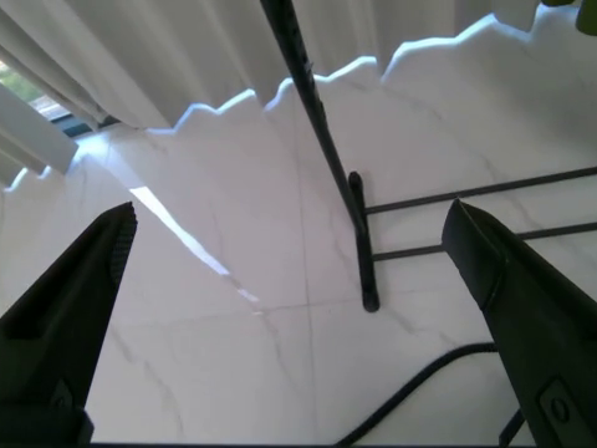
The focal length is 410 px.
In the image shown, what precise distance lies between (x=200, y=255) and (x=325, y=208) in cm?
40.8

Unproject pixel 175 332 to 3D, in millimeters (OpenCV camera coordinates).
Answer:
(-355, 315, 1140)

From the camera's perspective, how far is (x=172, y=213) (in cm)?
134.8

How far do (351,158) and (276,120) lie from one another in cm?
32.7

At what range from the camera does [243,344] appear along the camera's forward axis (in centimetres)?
107.4

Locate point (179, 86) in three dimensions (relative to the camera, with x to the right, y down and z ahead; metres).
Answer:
(-0.437, -0.505, 1.450)

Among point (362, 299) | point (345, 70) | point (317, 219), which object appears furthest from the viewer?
point (345, 70)

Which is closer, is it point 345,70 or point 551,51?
point 551,51

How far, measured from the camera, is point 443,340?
3.137 ft

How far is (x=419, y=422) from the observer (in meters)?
0.892

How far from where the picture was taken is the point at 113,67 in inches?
50.73

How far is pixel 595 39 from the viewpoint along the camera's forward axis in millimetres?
1211

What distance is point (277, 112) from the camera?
143.1 centimetres

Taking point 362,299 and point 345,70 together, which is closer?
point 362,299

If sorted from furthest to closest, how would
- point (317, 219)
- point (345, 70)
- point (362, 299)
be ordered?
point (345, 70)
point (317, 219)
point (362, 299)

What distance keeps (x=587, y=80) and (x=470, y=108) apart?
288mm

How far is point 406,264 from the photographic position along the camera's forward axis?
3.477 feet

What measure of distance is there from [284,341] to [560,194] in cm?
76.6

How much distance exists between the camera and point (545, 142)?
3.662ft

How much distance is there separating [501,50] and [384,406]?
108.4cm

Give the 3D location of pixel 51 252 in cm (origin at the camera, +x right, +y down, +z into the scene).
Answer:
(-91.9, 10.4, 141.8)

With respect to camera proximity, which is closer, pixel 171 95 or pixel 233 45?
pixel 233 45

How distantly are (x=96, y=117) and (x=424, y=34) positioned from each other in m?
1.236
